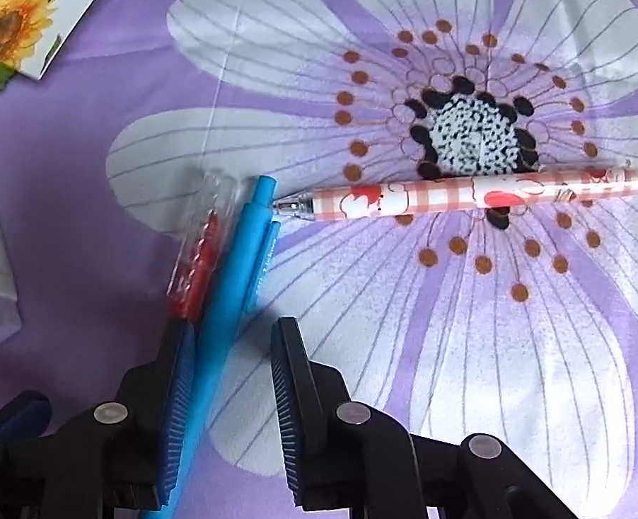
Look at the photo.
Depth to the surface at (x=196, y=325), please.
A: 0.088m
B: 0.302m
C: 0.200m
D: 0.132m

D: 0.132m

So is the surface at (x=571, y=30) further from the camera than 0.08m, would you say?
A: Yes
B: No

A: Yes

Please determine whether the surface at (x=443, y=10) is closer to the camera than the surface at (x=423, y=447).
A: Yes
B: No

B: No

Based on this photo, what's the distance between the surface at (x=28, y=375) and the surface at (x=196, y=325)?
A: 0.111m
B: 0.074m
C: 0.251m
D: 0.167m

B: 0.074m

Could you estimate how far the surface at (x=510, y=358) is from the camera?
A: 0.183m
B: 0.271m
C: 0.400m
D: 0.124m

D: 0.124m

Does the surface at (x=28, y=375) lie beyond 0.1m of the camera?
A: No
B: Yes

B: Yes

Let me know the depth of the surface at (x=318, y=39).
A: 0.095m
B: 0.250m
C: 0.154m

C: 0.154m

